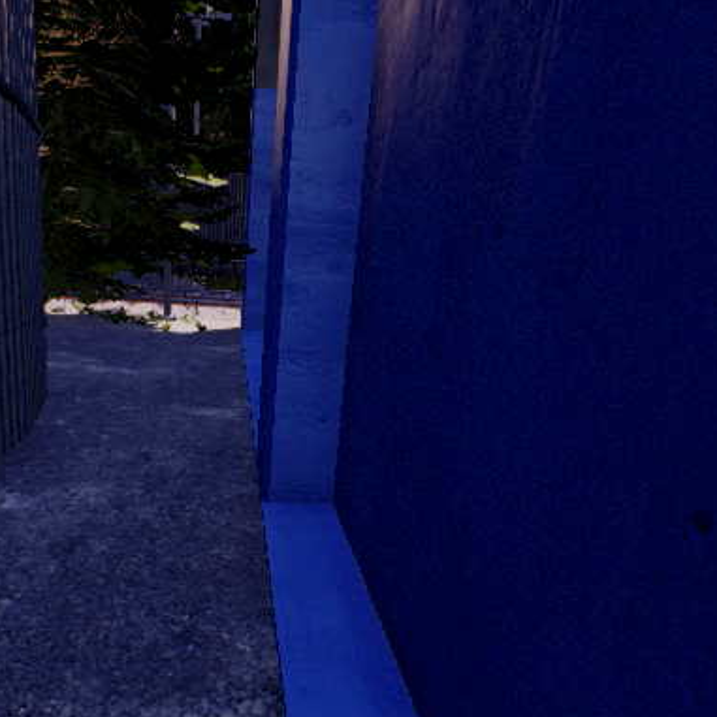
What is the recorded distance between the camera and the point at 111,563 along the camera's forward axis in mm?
3107

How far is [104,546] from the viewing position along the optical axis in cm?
328

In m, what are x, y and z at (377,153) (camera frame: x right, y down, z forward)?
(0.08, -1.12, 3.52)

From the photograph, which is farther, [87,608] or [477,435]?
[87,608]

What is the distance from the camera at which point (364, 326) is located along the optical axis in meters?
3.55

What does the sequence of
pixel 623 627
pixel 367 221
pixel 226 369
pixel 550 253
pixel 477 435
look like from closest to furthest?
1. pixel 623 627
2. pixel 550 253
3. pixel 477 435
4. pixel 367 221
5. pixel 226 369

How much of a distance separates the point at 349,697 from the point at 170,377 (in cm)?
648

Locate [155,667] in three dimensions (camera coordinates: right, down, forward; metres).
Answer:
(-0.86, 1.30, 2.33)

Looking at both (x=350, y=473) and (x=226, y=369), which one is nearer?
(x=350, y=473)

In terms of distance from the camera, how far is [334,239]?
3.89 metres

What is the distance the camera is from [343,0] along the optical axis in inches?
145

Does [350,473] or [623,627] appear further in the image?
[350,473]

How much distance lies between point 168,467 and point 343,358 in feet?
5.89

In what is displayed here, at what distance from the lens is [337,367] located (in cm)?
402

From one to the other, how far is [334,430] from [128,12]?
977 cm

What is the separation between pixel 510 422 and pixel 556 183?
2.01 ft

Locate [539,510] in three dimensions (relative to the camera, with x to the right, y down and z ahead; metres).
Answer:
(0.44, 0.38, 1.51)

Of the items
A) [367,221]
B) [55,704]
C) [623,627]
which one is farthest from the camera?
[367,221]

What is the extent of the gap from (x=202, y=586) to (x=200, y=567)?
20cm

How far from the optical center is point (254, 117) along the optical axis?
1309cm

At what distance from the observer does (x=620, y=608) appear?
3.89ft

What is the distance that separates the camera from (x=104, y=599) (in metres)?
2.76

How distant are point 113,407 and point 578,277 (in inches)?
230
